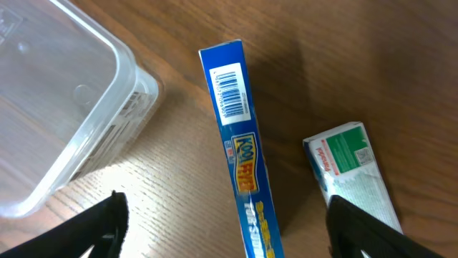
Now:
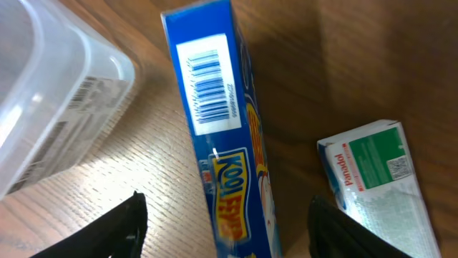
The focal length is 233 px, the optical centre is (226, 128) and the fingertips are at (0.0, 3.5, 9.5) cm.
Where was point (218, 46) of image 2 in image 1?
[236, 69]
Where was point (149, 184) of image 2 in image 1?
[168, 179]
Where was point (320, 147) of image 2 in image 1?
[305, 143]
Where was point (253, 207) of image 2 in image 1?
[260, 170]
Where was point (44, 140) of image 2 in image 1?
[100, 139]
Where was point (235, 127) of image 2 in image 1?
[247, 119]
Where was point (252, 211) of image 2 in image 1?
[260, 173]
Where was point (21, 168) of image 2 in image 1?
[83, 160]
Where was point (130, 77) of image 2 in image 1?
[156, 92]
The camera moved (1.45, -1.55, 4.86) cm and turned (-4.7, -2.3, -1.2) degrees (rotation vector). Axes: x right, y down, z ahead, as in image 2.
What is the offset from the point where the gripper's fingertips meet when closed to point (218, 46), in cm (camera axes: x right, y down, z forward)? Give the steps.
In image 1: (236, 69)
Lens distortion: small
Corrected for the turn = (236, 69) rotated by (4.7, 2.3, 1.2) degrees = (247, 48)
Parallax in x = 247 - 218 = 29 px
Pixels from centre = 247 - 226 = 21 px
Depth = (focal length * move right - pixels from centre * move ahead) / parallax = (233 * 1.45 - 21 * 4.86) / 29 = (337.85 - 102.06) / 29 = 235.79 / 29 = 8.1 cm
Right of the camera = (x - centre x) * depth / focal length = (218 - 226) * 8.1 / 233 = -0.3 cm
Down from the camera = (y - centre y) * depth / focal length = (46 - 128) * 8.1 / 233 = -2.9 cm
From the fingertips = (right, down, depth) - fingertips = (-0.3, -2.9, 8.1) - (0.0, 3.5, 9.5) = (-0.3, -6.4, -1.4) cm
Between the fingers? no
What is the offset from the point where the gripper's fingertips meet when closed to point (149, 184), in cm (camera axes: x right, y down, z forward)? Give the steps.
In image 1: (168, 179)
Lens distortion: small
Corrected for the turn = (168, 179) rotated by (4.7, 2.3, 1.2) degrees = (178, 158)
Parallax in x = 178 - 149 = 29 px
Pixels from centre = 178 - 226 = -48 px
Depth = (focal length * move right - pixels from centre * move ahead) / parallax = (233 * 1.45 - (-48) * 4.86) / 29 = (337.85 - (-233.28)) / 29 = 571.13 / 29 = 19.7 cm
Right of the camera = (x - centre x) * depth / focal length = (149 - 226) * 19.7 / 233 = -6.5 cm
Down from the camera = (y - centre y) * depth / focal length = (184 - 128) * 19.7 / 233 = 4.7 cm
From the fingertips = (right, down, depth) - fingertips = (-6.5, 4.7, 19.7) - (0.0, 3.5, 9.5) = (-6.5, 1.2, 10.2) cm
Between the fingers? no
